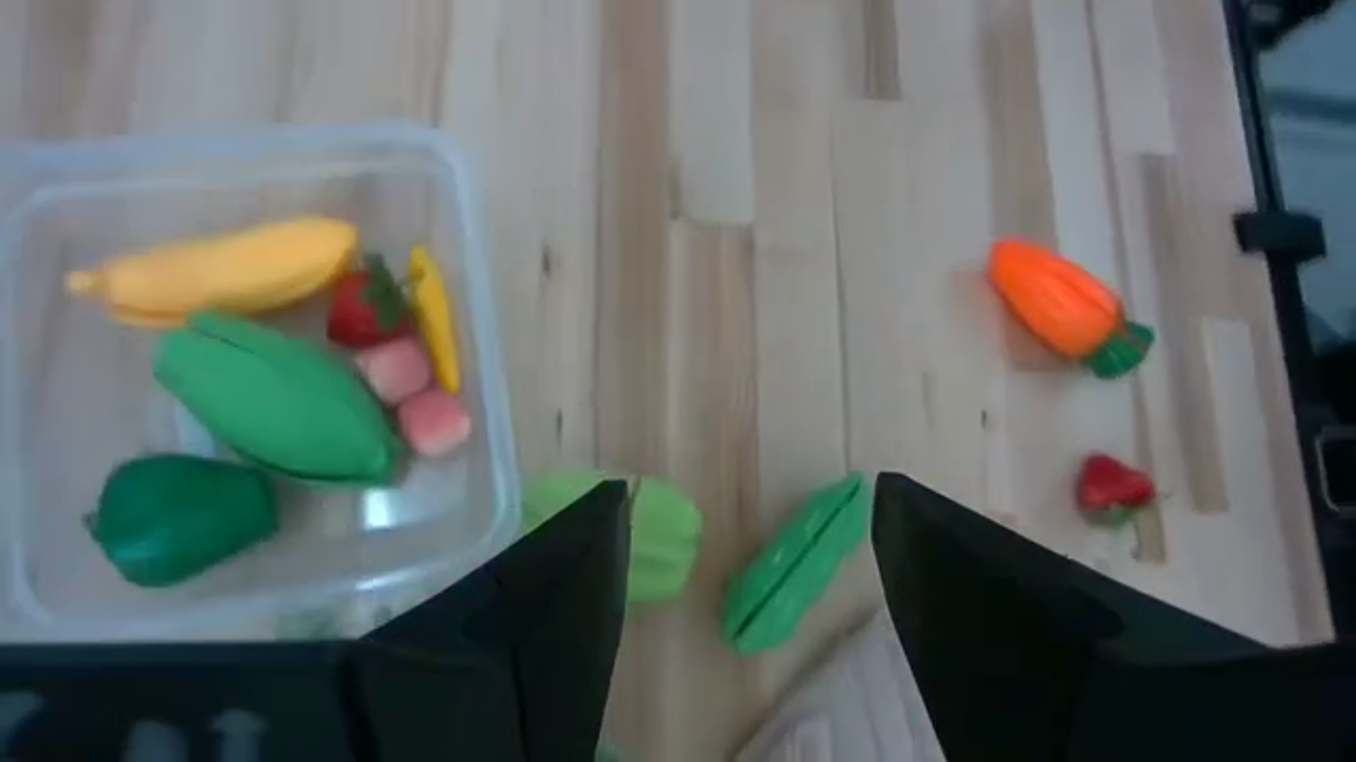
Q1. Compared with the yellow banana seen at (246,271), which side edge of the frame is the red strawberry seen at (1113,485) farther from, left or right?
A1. Left.

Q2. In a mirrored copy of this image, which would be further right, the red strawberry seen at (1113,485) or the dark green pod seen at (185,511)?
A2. The dark green pod.

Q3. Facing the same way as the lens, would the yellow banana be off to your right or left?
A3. Left.

